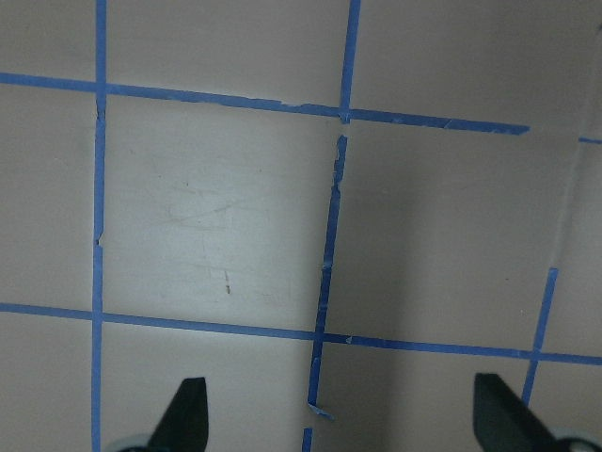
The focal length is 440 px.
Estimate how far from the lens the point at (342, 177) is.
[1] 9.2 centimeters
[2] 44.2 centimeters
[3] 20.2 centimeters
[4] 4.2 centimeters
2

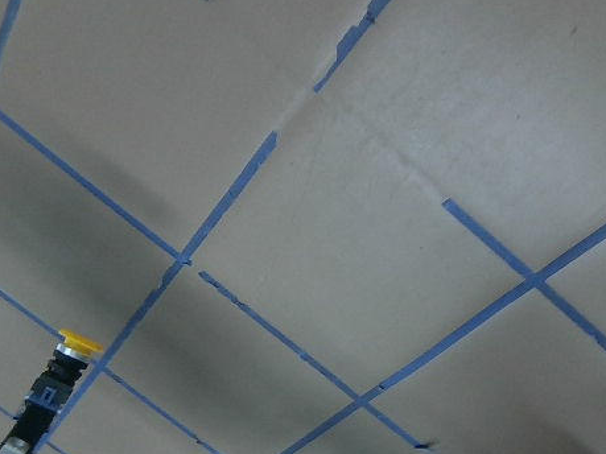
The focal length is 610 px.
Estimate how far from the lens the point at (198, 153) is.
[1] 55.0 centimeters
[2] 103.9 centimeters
1

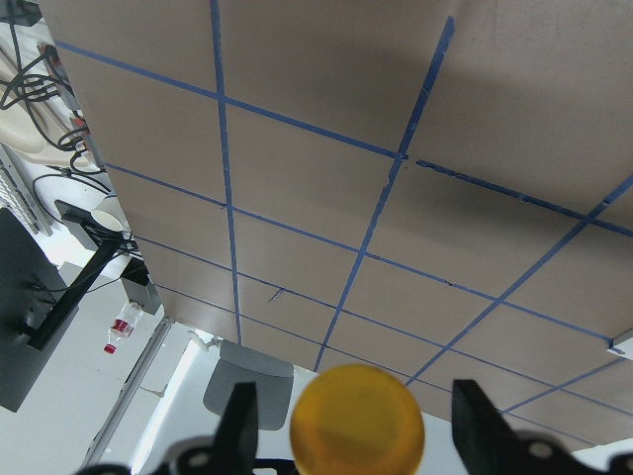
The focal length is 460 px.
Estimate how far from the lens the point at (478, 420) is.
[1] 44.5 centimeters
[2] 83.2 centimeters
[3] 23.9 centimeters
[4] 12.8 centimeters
4

